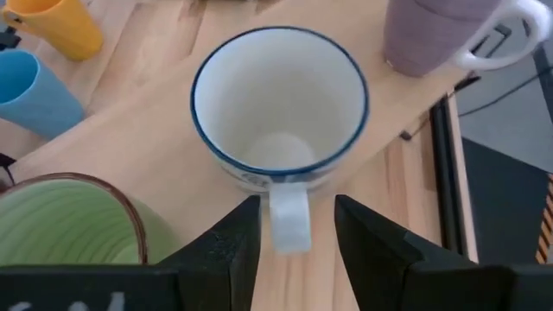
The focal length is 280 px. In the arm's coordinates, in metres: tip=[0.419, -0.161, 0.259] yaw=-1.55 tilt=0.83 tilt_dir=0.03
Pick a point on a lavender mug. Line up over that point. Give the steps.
Lavender mug: pixel (441, 34)
Going straight down, the gripper lands at: (297, 216)
Error right in the image ≈ 0.114 m
Error up in the image ≈ 0.143 m
Image right, in the arm's axes = (cos(yaw), sin(yaw)) = (cos(-1.55), sin(-1.55)) = (0.021, -1.000)
Image up, in the arm's axes = (-sin(yaw), cos(yaw)) = (1.000, 0.021)
Move = error right * image right + error up * image up = 0.114 * (0.021, -1.000) + 0.143 * (1.000, 0.021) = (0.145, -0.111) m
New position = tip + move = (0.419, -0.161) + (0.145, -0.111) = (0.564, -0.272) m
Length of the move = sqrt(0.145^2 + (-0.111)^2) = 0.183 m
Lined up before moving (within 0.02 m)? 0.183 >= 0.02, so no
